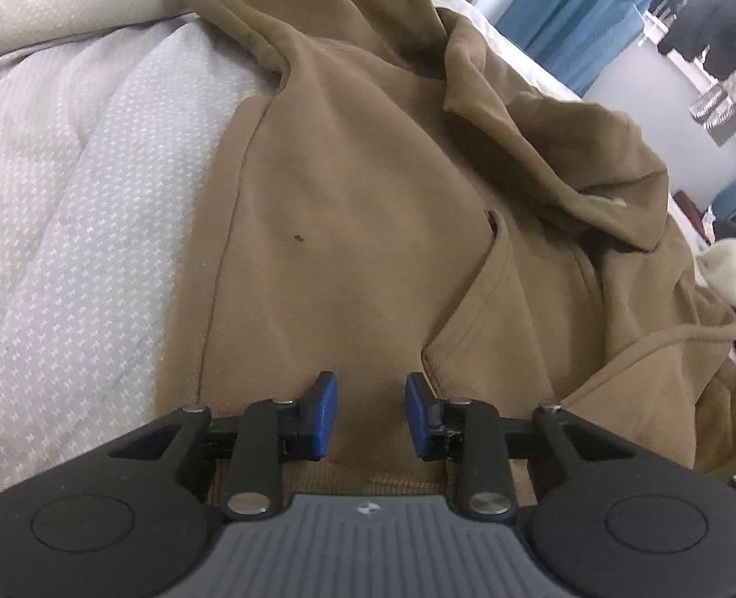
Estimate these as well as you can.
The estimated depth of the spot at pixel (127, 294) from the camera is one hundred fifty-eight millimetres.
The estimated depth of the spot at pixel (516, 406) from the camera is two hundred nine millimetres.
The estimated depth of the spot at pixel (481, 236) from the camera is two hundred fifty-five millimetres.
The estimated depth of the spot at pixel (36, 314) from the camera is one hundred twenty-eight millimetres.
